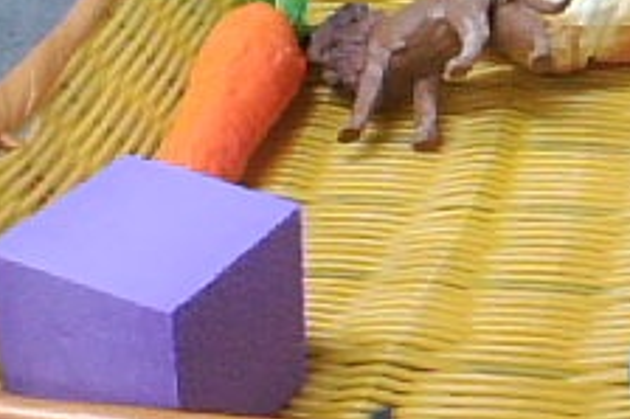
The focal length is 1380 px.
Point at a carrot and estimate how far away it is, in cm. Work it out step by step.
Position in the image: (246, 74)
Edge pixels: (214, 28), (304, 58)
Apparent span = √((304 − 214)² + (58 − 28)²) = 95 px
Actual span ≈ 3.6 cm
Depth = focal length × actual span / apparent span = 1380 × 3.6 / 95 = 52.3 cm
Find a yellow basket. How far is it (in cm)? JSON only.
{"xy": [485, 268], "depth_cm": 44.7}
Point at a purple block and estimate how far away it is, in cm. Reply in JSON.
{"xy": [153, 291], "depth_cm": 33.4}
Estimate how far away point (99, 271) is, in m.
0.342
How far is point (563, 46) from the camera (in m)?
0.522
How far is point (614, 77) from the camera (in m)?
0.551
